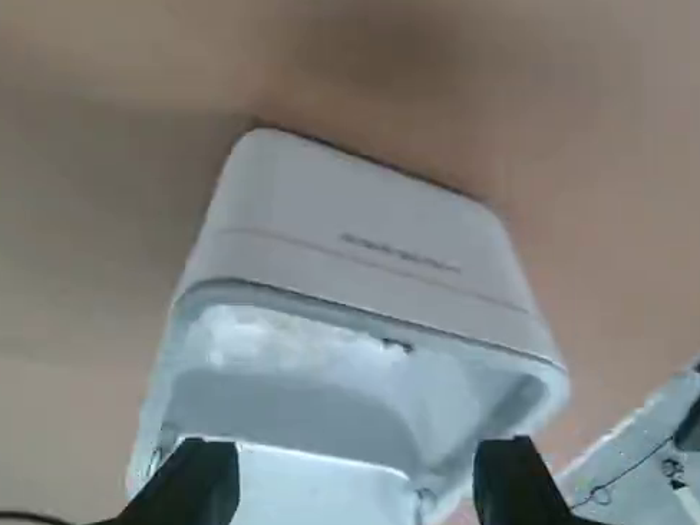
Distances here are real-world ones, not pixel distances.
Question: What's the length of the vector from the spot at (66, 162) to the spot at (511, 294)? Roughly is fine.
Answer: 212mm

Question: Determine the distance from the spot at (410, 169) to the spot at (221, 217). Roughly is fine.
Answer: 112mm

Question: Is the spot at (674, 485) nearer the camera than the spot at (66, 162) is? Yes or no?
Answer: No

